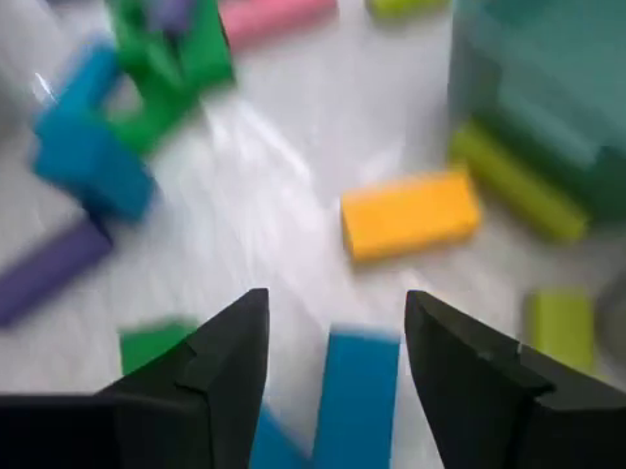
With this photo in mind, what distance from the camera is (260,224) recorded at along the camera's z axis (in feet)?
0.771

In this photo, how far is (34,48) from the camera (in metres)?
0.297

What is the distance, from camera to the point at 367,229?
0.195m

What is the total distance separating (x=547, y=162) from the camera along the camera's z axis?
201 millimetres

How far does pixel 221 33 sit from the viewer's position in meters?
0.260

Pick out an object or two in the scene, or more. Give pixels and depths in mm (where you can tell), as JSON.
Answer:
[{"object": "yellow block", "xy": [414, 214], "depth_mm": 196}, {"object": "blue block", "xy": [355, 390], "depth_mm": 174}, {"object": "teal tray", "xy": [590, 90]}]

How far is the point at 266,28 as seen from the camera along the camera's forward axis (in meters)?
0.269

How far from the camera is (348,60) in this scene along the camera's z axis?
0.266 metres

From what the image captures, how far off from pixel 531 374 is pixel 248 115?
230 mm

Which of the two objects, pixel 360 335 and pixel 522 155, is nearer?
pixel 360 335

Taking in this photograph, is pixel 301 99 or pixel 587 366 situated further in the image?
pixel 301 99

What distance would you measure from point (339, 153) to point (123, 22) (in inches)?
6.18

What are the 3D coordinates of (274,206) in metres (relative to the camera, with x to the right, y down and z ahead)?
(-0.022, -0.016, 0.238)

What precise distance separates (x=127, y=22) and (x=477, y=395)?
0.281 m

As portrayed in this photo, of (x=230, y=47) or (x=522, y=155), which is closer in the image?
(x=522, y=155)

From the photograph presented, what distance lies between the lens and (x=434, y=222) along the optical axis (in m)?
0.193

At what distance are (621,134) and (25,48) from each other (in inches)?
14.35

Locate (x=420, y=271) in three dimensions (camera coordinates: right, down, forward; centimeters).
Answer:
(5.4, 1.9, 21.8)
